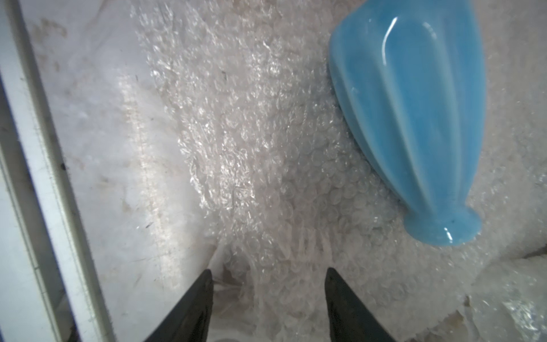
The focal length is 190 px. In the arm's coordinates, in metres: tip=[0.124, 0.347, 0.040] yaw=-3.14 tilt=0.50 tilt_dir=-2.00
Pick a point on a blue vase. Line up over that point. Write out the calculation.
Blue vase: pixel (407, 64)
Spot straight below the gripper: (261, 256)
Offset right in the image ≈ 0.049 m
Offset up in the image ≈ 0.092 m
Image right, in the arm's axes = (cos(yaw), sin(yaw)) = (cos(-3.14), sin(-3.14)) = (-1.000, -0.002)
Image up, in the arm's axes = (-sin(yaw), cos(yaw)) = (0.002, -1.000)
Move = offset right · image right + offset up · image up = 0.049 · (-1.000, -0.002) + 0.092 · (0.002, -1.000) = (-0.049, -0.092) m
Goal = tip + move = (0.124, 0.347) + (-0.049, -0.092) = (0.075, 0.255) m
Distance to move = √((-0.049)² + (-0.092)²) = 0.104 m
Lined up before moving (within 0.02 m)? 0.104 ≥ 0.02, so no
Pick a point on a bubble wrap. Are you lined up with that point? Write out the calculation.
Bubble wrap: pixel (302, 211)
Spot straight below the gripper: (261, 256)
Offset right in the image ≈ 0.027 m
Offset up in the image ≈ 0.026 m
Image right, in the arm's axes = (cos(yaw), sin(yaw)) = (cos(-3.14), sin(-3.14)) = (-1.000, -0.002)
Image up, in the arm's axes = (-sin(yaw), cos(yaw)) = (0.002, -1.000)
Move = offset right · image right + offset up · image up = 0.027 · (-1.000, -0.002) + 0.026 · (0.002, -1.000) = (-0.027, -0.026) m
Goal = tip + move = (0.124, 0.347) + (-0.027, -0.026) = (0.097, 0.321) m
Distance to move = √((-0.027)² + (-0.026)²) = 0.037 m
Lined up (within 0.02 m)? 0.037 ≥ 0.02, so no
